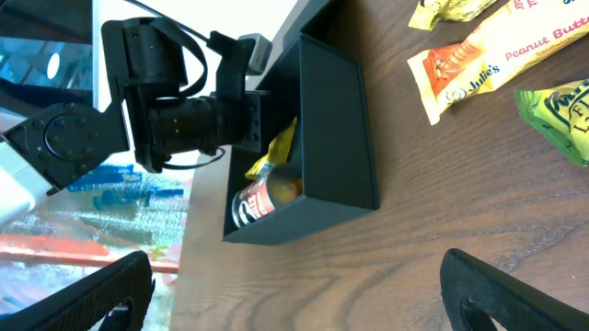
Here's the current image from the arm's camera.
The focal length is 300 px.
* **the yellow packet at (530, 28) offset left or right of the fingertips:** Right 139 mm
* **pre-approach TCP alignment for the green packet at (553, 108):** Right 125 mm, then up 36 mm
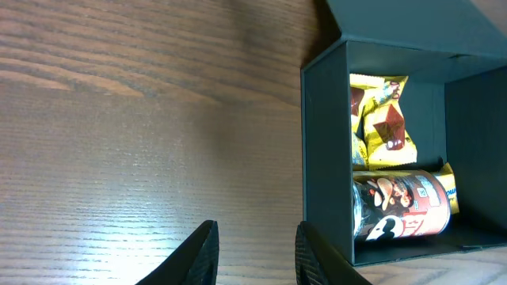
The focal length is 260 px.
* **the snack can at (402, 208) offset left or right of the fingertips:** Right 125 mm
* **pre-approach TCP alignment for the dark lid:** Right 168 mm, then up 66 mm
